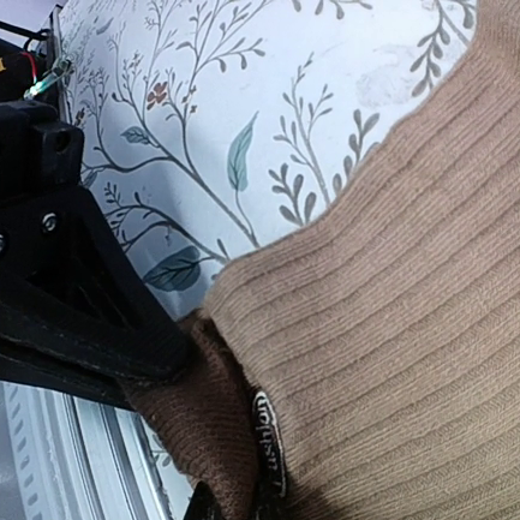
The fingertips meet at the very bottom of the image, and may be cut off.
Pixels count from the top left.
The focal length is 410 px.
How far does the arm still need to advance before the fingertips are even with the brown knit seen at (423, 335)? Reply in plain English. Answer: Still 0.008 m.
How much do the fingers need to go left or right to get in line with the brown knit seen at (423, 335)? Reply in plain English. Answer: Around 0.041 m right.
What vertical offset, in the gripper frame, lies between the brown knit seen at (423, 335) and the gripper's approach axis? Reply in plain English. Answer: 0.042 m up relative to the gripper axis.
